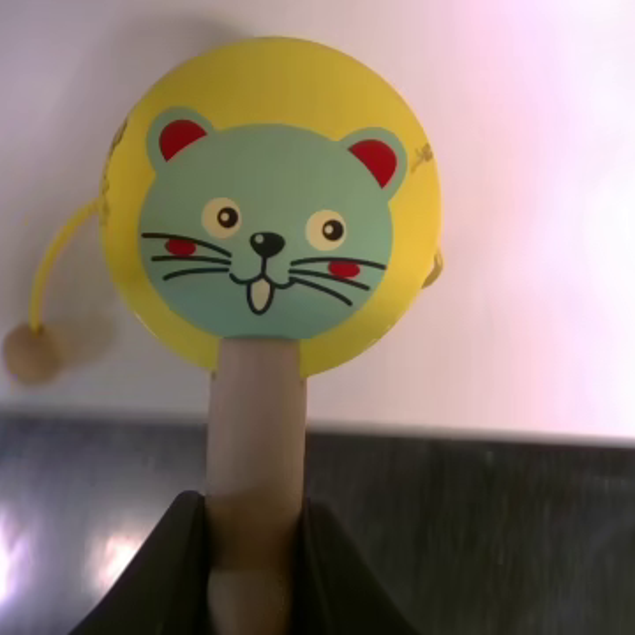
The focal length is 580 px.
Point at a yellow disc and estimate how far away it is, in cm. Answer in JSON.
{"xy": [272, 205], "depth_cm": 7.8}
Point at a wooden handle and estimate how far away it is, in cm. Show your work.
Position in the image: (256, 413)
Edge pixels: (207, 486), (302, 486)
Size in pixels = 302 - 207 = 95 px
Physical size ≈ 1.4 cm
Distance = focal length * physical size / size in pixels = 580 * 1.4 / 95 = 8.5 cm
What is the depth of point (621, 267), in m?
0.17
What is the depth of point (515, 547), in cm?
26.5
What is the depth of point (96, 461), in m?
0.21
